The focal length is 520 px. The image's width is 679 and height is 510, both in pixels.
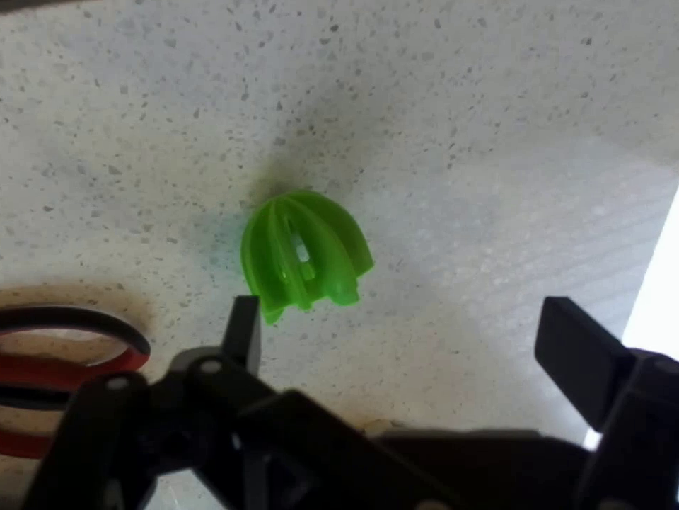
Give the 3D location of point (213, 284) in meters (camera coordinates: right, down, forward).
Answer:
(-0.064, 0.015, 0.261)

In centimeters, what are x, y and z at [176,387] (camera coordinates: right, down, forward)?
(-3.6, 2.9, 11.1)

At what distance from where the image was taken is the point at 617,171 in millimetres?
346

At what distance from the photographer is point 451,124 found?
0.886ft

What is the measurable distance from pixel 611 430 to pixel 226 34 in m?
0.18

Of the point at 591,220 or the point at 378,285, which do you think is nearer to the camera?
the point at 378,285

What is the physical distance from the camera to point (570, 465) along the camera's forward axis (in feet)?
0.30

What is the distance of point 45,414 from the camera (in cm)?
25.9

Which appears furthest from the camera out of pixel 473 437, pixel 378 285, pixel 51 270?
pixel 378 285

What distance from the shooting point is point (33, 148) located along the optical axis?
191 mm

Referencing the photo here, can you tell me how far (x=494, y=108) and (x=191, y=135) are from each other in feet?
0.52

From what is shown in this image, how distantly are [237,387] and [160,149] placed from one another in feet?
0.46

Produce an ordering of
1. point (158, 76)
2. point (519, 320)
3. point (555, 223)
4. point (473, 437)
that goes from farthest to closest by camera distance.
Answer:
point (519, 320)
point (555, 223)
point (158, 76)
point (473, 437)

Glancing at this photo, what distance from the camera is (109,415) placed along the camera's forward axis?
9.4 centimetres

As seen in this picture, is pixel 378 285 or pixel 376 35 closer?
pixel 376 35

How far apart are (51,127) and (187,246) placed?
0.08 meters

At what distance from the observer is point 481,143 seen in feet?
0.94

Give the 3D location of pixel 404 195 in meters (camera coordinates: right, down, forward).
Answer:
(0.035, -0.032, 0.283)

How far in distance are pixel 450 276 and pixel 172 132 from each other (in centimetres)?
19.8

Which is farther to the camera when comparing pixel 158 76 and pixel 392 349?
pixel 392 349

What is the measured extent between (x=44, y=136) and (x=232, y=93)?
0.245 ft

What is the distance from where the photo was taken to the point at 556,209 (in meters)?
0.34

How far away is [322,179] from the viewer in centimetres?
25.5
